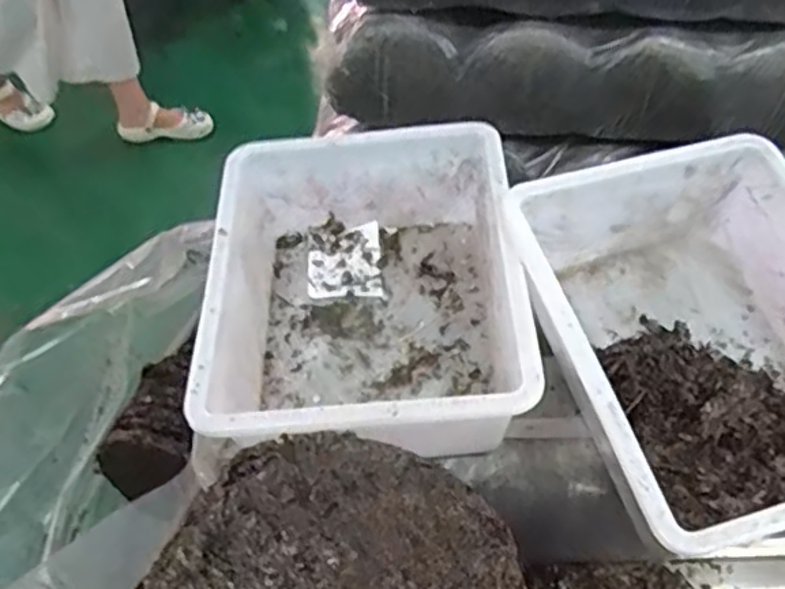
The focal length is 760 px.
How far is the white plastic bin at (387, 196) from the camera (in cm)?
73.9
